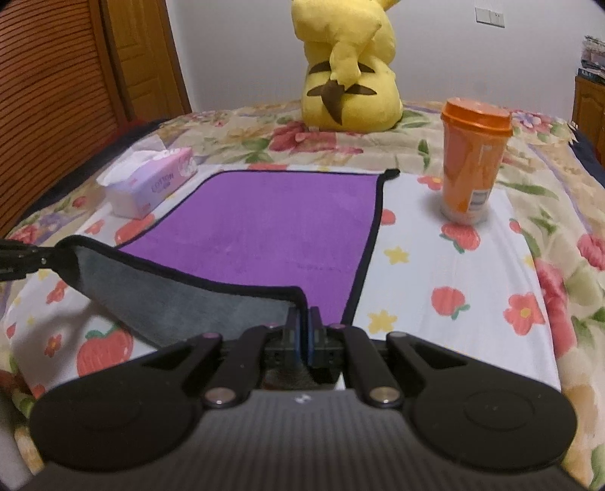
Operator: How much distance separates the camera from point x=506, y=335 (cm)?
Robot: 17.7cm
Operator: How far is point x=106, y=209 from me, looking through this camera (cm)?
Robot: 43.6cm
Operator: Find the depth of point x=489, y=69. [cm]
Robot: 103.9cm
Operator: Compute the depth of point x=278, y=267 in camera coordinates. [cm]
Robot: 27.1cm
Operator: Give the depth of point x=417, y=255 relative to the camera. [cm]
Robot: 26.3cm
Operator: Where along the depth axis is point x=341, y=107, counting from the camera (cm)?
Robot: 53.4cm
